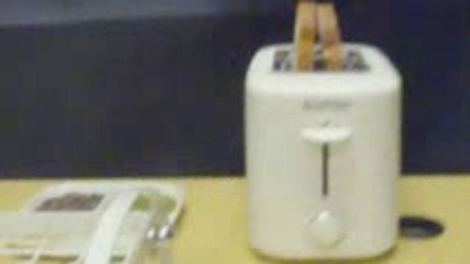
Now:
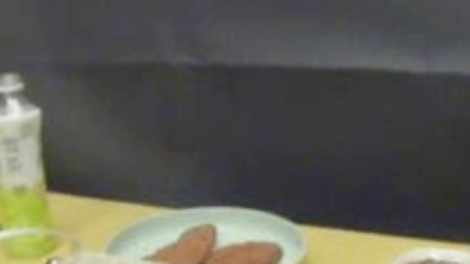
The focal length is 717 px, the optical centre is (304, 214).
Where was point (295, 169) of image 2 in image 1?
out of view
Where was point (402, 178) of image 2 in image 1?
[51, 126]
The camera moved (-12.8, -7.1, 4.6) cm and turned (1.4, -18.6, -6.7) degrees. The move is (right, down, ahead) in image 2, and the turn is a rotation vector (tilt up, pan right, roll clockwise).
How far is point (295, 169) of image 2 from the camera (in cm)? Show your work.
Match in image 1: out of view, so can't triangulate
Depth ≈ 87.0 cm
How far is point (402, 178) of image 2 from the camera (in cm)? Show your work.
Match in image 1: (51, 126)
Lens distortion: too large to triangulate
Depth ≈ 84.2 cm
